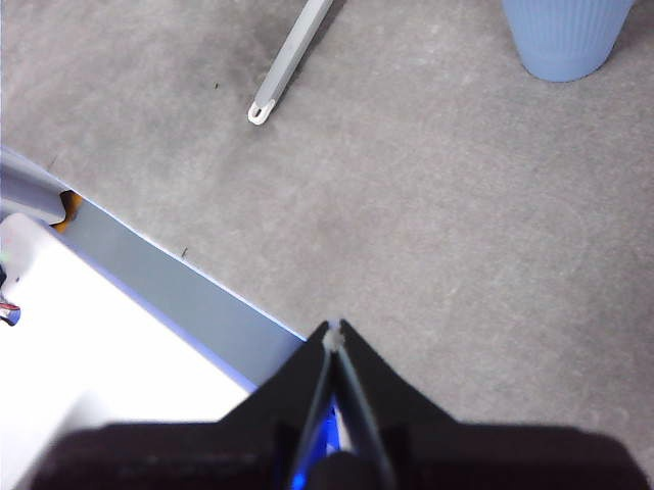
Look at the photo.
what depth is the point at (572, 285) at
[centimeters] About 26.8 centimeters from the camera.
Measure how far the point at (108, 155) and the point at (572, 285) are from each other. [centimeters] Somewhere around 42.3 centimeters.
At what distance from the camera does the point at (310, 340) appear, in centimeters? 11.4 centimeters, roughly.
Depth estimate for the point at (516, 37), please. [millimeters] It's about 269 millimeters away.
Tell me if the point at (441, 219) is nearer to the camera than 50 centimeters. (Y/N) Y.
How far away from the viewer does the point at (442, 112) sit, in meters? The point at (442, 112) sits about 0.327 meters away.
